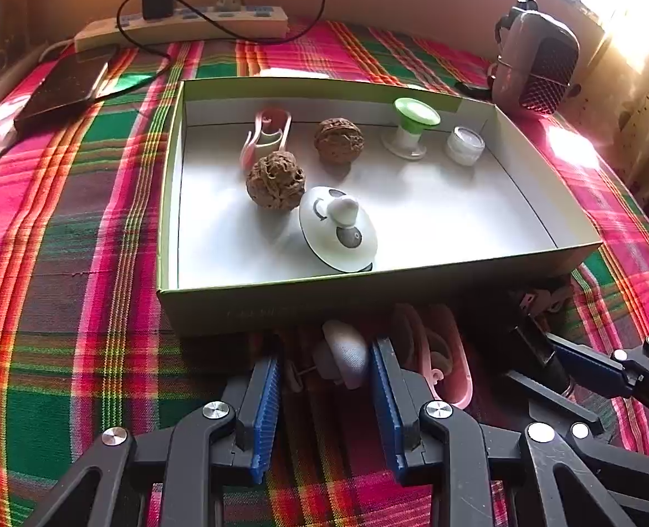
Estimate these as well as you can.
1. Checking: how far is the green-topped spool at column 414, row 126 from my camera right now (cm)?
Around 20.2 cm
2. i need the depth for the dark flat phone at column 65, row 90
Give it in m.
Around 0.196 m
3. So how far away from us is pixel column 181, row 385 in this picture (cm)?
Around 11.5 cm
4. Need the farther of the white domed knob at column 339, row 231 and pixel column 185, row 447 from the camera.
The white domed knob at column 339, row 231
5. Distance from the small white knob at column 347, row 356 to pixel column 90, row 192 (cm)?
Around 16.4 cm
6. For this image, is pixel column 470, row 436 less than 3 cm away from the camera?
No
